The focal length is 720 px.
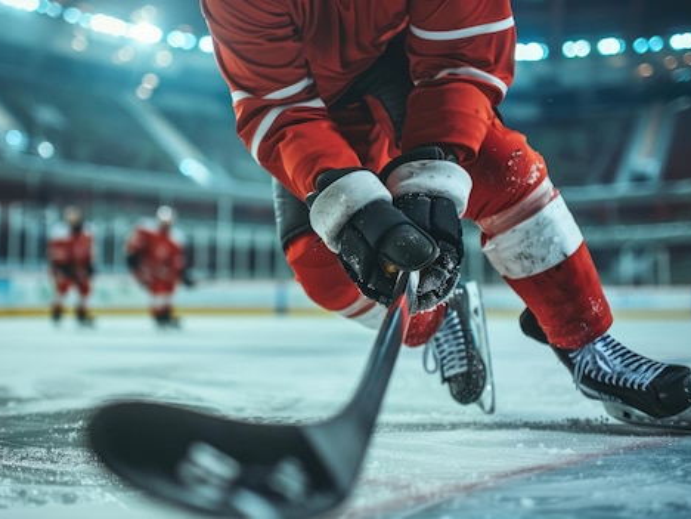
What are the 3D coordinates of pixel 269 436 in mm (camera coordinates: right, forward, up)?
(-73, 684, -170)

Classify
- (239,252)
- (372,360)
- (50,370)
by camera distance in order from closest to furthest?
(372,360)
(50,370)
(239,252)

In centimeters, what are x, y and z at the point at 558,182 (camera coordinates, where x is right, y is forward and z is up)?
(370, 1257, 133)

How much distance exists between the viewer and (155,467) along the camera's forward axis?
641 mm

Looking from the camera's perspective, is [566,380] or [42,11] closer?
[566,380]

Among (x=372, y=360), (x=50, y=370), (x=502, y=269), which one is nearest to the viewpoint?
(x=372, y=360)

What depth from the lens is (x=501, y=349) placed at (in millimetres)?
3436

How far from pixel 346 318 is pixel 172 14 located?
1348 centimetres

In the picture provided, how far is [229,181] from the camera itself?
44.8 ft

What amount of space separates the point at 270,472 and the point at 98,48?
1492 centimetres

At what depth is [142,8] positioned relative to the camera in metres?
13.6

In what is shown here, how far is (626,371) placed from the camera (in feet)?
4.03

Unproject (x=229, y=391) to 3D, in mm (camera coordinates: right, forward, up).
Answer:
(-294, 1809, -333)

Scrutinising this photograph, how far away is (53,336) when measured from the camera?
191 inches

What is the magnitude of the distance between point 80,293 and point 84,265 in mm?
384

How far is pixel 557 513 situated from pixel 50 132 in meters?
13.0

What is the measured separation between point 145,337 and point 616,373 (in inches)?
160

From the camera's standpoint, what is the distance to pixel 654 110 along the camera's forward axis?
49.4 feet

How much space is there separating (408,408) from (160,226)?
231 inches

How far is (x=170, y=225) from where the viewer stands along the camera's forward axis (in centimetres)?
699

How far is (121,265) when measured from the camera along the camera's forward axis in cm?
1086

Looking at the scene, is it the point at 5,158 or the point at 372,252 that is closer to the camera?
the point at 372,252

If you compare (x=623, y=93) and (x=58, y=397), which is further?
(x=623, y=93)
